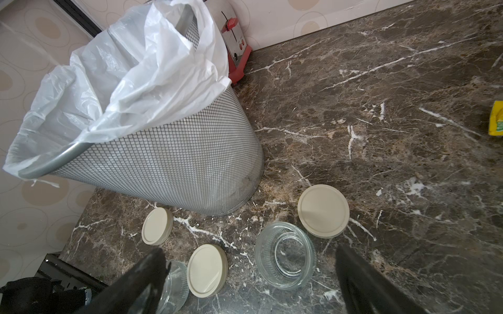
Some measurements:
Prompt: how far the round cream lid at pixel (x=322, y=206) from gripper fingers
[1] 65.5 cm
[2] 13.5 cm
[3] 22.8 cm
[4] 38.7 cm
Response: [3] 22.8 cm

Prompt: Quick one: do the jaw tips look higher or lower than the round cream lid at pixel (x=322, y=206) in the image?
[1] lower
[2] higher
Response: [1] lower

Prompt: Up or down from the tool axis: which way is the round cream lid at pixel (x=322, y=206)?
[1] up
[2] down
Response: [2] down

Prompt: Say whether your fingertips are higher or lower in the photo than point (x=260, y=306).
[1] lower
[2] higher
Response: [2] higher

